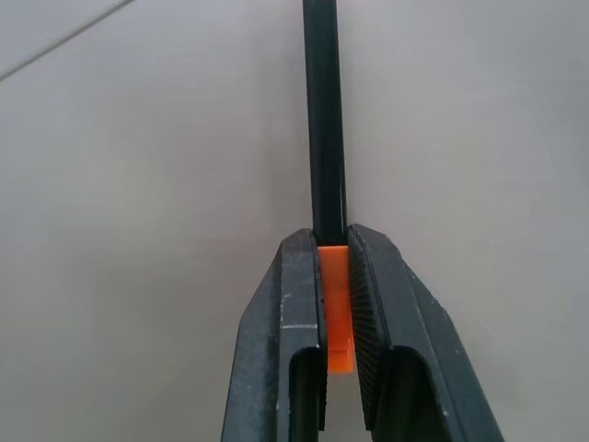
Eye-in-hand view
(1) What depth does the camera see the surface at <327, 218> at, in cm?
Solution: Its depth is about 9.3 centimeters.
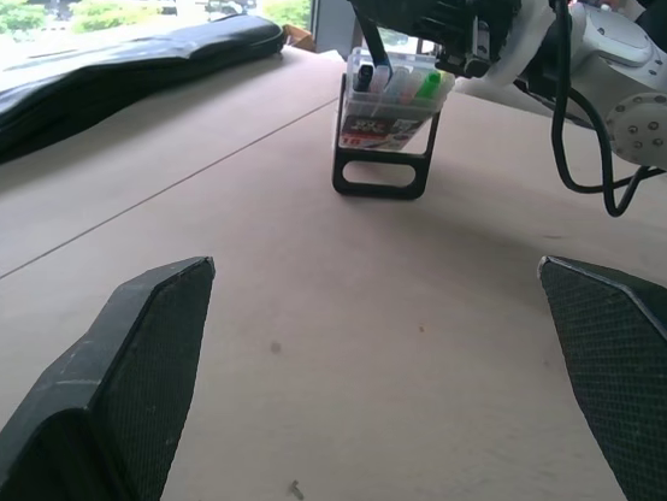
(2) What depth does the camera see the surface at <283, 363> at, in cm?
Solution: Its depth is about 23.1 centimeters.
